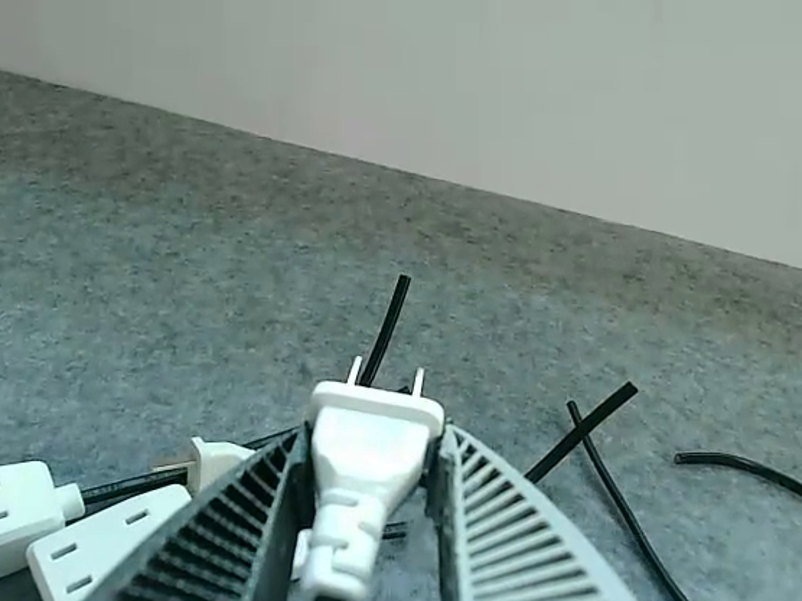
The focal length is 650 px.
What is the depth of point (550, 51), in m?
0.395
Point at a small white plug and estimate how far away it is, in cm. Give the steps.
Pixel: (371, 433)
Edge pixels: (342, 598), (381, 391)
Apparent span = sqrt((381 - 342)^2 + (598 - 391)^2) = 211 px
Actual span: about 3.9 cm
Depth = focal length * actual span / apparent span = 650 * 3.9 / 211 = 12.0 cm
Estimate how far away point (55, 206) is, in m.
0.353
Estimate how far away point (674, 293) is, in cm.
40.8
